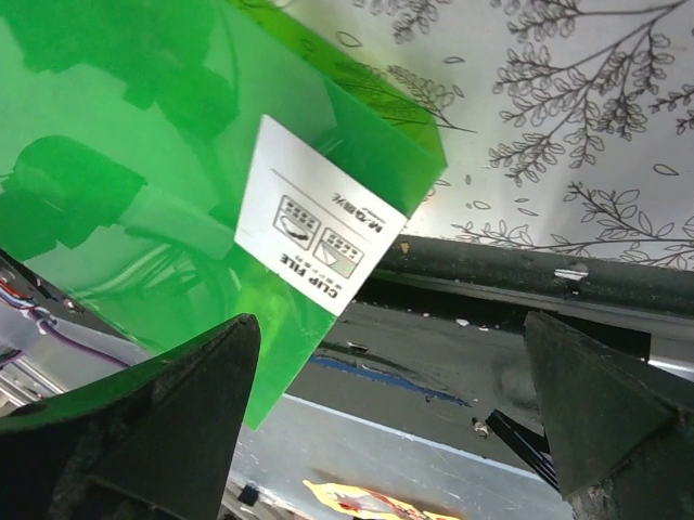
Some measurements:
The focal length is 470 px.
The green folder sits on which side of the fingers, left or right?
left
The white label sits on which side of the fingers, left or right?
left
What's the along-axis gap between the gripper tips and the white label (cm)?
3.0
how far forward along the gripper's pointing direction is the green folder relative to the finger tips
(Unit: cm)
8.4
